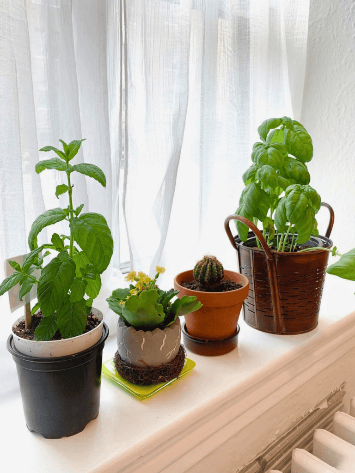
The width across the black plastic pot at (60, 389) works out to fourteen centimetres.
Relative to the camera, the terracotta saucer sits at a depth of ninety-six centimetres.
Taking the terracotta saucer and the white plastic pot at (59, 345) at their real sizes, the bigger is the white plastic pot.
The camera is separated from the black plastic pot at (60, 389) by seventy-six centimetres.
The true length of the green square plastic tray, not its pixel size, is thirteen centimetres.
